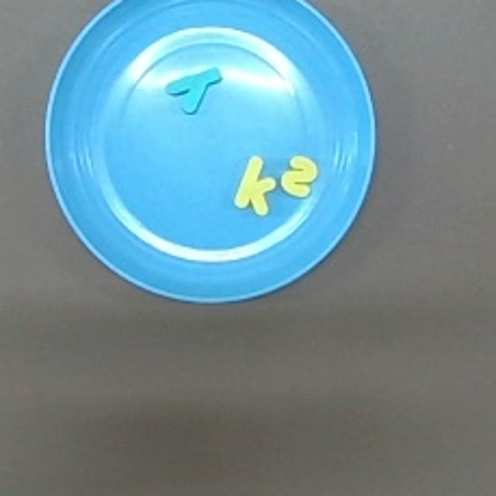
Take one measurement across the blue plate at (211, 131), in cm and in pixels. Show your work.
Real size ≈ 19.7 cm
Opposite edges: (46, 137), (373, 137)
Size in the image = 373 - 46 = 327 px
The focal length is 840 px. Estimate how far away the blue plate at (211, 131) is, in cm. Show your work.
Distance = focal length * real size / size in the image = 840 * 19.7 / 327 = 50.6 cm
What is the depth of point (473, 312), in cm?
54.0
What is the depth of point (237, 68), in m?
0.517
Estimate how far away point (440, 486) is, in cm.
55.2
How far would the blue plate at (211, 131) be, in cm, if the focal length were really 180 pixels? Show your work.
Distance = focal length * real size / size in the image = 180 * 19.7 / 327 = 10.8 cm
